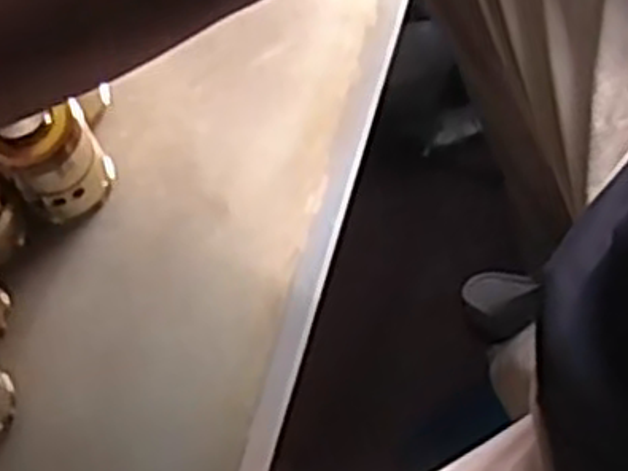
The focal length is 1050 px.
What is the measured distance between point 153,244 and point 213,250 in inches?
1.04

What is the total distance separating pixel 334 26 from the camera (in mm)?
494

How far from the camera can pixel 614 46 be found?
632mm

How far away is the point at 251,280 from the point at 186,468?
83 mm

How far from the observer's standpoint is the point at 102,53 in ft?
1.141

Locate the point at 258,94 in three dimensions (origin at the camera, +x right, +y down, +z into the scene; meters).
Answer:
(-0.025, -0.064, 0.482)

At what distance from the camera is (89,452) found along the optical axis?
0.432m

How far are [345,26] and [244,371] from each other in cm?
16.9

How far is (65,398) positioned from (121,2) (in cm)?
18.0

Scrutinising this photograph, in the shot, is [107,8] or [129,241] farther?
[129,241]

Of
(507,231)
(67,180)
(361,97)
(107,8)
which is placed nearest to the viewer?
(107,8)

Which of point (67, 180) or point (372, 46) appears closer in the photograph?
point (67, 180)

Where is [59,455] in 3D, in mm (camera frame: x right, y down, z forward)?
(-101, 88, 431)

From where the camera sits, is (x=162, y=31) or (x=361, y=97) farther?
(x=361, y=97)

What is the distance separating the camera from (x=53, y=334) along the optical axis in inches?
17.80

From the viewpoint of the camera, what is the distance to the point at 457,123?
1.270 meters

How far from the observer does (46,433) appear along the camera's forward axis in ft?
1.427

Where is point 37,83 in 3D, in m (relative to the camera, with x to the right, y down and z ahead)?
(-0.088, -0.048, 0.343)

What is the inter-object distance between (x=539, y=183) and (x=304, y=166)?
0.366m

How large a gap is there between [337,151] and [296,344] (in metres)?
0.089

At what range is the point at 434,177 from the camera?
50.05 inches

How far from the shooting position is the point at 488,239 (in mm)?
1263

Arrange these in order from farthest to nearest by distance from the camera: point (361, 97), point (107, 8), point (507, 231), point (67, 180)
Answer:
point (507, 231)
point (361, 97)
point (67, 180)
point (107, 8)
